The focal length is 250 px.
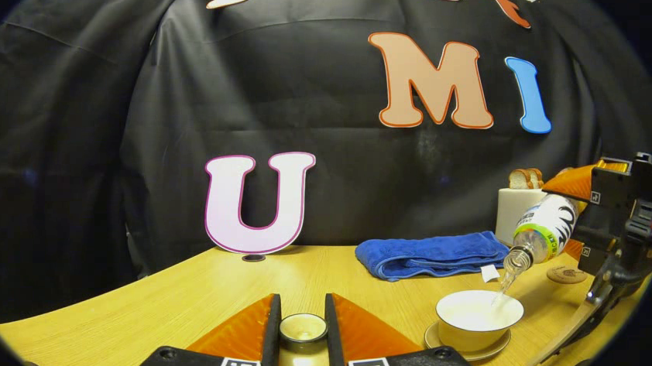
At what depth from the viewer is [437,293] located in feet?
1.131

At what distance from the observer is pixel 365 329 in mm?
88

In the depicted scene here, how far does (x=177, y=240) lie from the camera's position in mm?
649

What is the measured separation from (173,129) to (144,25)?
59.8 centimetres

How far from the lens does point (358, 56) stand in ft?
2.122

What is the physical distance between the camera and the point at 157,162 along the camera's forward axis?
2.140 ft

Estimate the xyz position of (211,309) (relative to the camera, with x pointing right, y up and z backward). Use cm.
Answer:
(-15.7, -20.2, -27.9)

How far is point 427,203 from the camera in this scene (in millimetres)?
692

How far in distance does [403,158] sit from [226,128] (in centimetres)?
55.2

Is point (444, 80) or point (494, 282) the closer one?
point (494, 282)

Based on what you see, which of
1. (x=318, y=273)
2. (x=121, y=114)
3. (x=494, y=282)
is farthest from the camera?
(x=121, y=114)

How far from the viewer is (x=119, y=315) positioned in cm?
19.3

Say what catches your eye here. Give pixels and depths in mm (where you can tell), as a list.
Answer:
- teacup [478, 318]
- lid [303, 328]
- wooden table [158, 306]: 250 mm
- white box [518, 210]: 511 mm
- blue towel [429, 254]: 491 mm
- coaster [566, 275]

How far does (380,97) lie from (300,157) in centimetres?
30.7

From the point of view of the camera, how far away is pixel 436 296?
333mm

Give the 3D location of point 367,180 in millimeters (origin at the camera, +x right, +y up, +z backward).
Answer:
(118, 8, -696)

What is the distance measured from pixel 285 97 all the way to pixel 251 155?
22.6 cm

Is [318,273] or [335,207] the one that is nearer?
[318,273]
